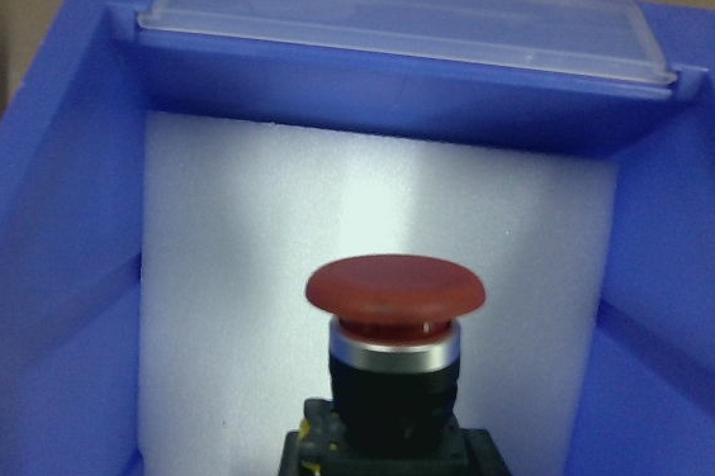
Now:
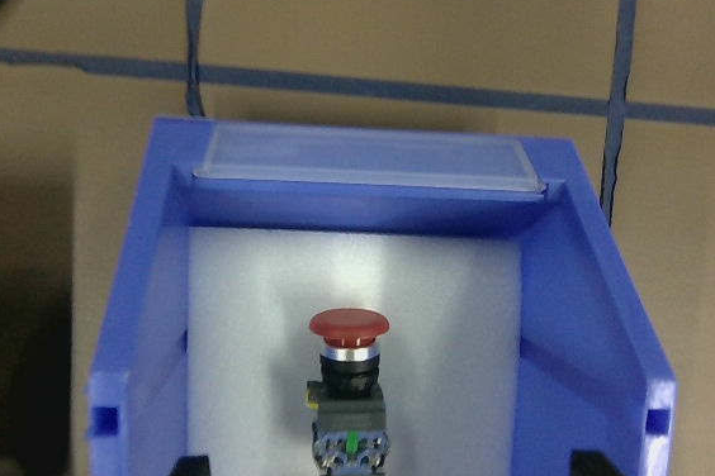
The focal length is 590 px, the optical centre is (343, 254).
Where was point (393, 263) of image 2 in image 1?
[430, 183]
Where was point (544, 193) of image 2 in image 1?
[673, 86]
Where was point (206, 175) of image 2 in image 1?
[156, 25]
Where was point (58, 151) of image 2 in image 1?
out of view
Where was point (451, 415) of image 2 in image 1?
[492, 394]
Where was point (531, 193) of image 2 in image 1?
[653, 85]
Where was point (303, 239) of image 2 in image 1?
[307, 140]
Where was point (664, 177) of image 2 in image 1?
out of view
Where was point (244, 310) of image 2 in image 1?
[221, 233]
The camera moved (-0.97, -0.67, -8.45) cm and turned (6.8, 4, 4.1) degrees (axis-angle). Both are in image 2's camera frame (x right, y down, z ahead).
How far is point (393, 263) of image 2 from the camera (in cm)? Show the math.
In image 1: (430, 183)
Lens distortion: small
With the camera's turn undone = (430, 183) rotated by (-6.8, -4, -4.1) degrees = (385, 249)
Parallax in y = 249 − 263 = -14 px
Pixels from centre = 249 − 254 = -5 px
Depth = (focal length × move down − pixels from centre × move ahead) ÷ parallax = (590 × (-0.67) − (-5) × (-8.45)) ÷ (-14) = (-395.3 − 42.25) ÷ (-14) = -437.55 ÷ (-14) = 31.3 cm
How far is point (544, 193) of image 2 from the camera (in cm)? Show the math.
In image 1: (673, 86)
Lens distortion: small
With the camera's turn undone = (673, 86) rotated by (-6.8, -4, -4.1) degrees = (603, 144)
Parallax in x = 603 − 544 = 59 px
Pixels from centre = 603 − 343 = 260 px
Depth = (focal length × move right − pixels from centre × move ahead) ÷ parallax = (590 × (-0.97) − 260 × (-8.45)) ÷ 59 = (-572.3 − (-2197)) ÷ 59 = 1624.7 ÷ 59 = 27.5 cm
